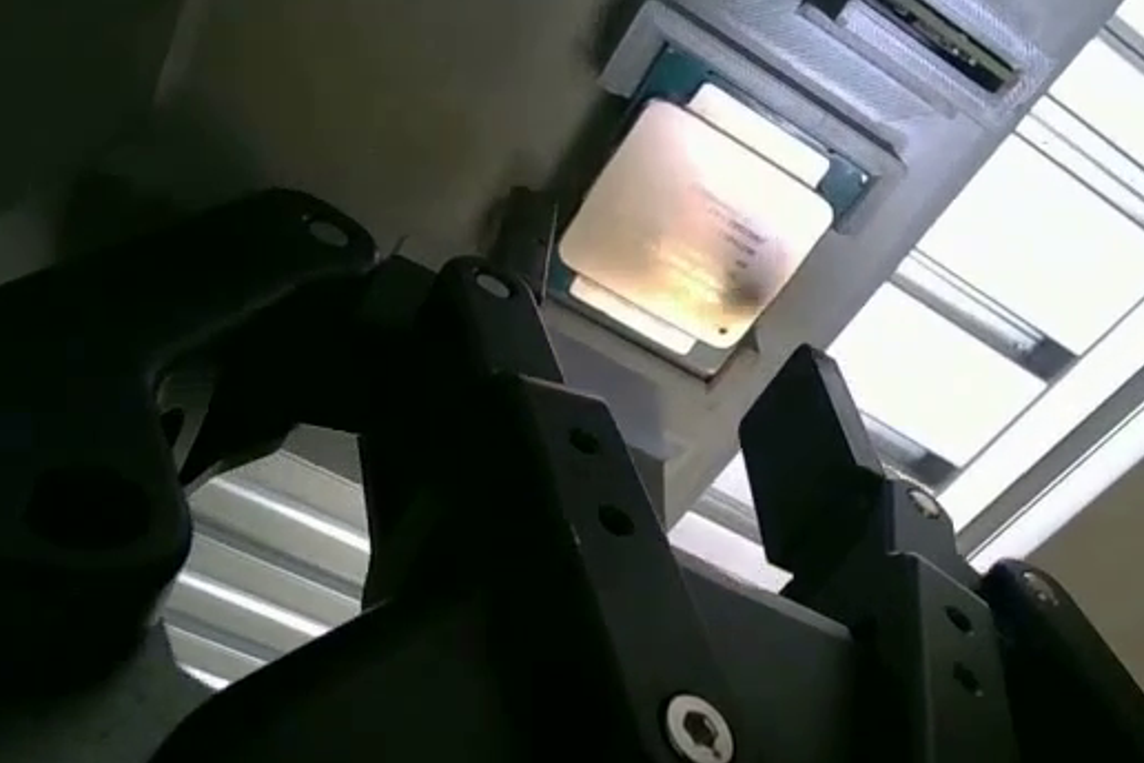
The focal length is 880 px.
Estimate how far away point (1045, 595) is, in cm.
10.9
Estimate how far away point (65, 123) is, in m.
0.169
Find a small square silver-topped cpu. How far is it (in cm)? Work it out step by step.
Location: (690, 229)
Edge pixels: (604, 173), (781, 286)
Span in pixels = √((781 − 604)² + (286 − 173)²) = 210 px
Real span ≈ 4.1 cm
Depth = focal length × real span ÷ span in pixels = 880 × 4.1 ÷ 210 = 17.2 cm
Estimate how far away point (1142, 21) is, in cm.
16.6
